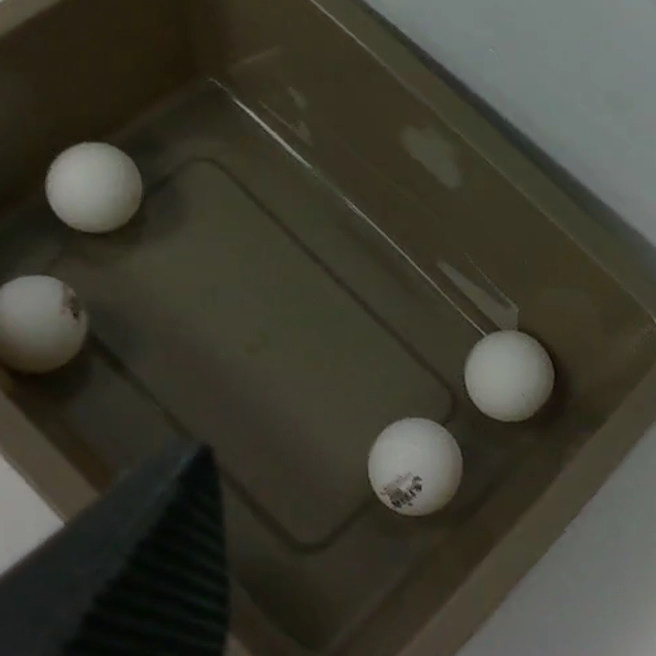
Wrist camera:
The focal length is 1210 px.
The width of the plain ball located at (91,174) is 1.6 in.
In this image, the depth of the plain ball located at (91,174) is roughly 21.0 in.
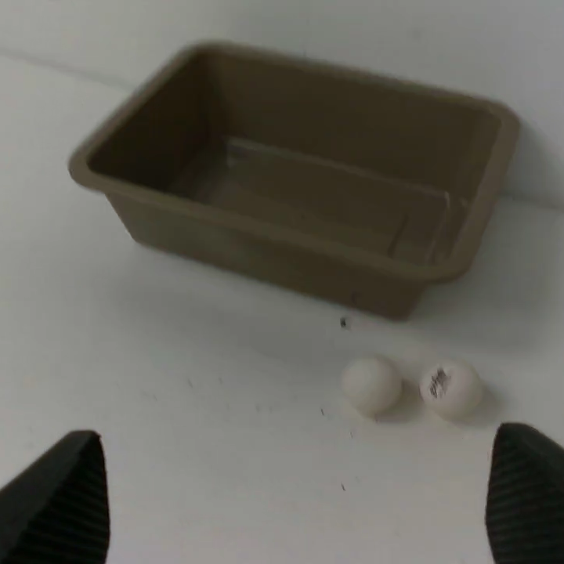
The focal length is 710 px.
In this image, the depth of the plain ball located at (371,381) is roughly 18.4 in.
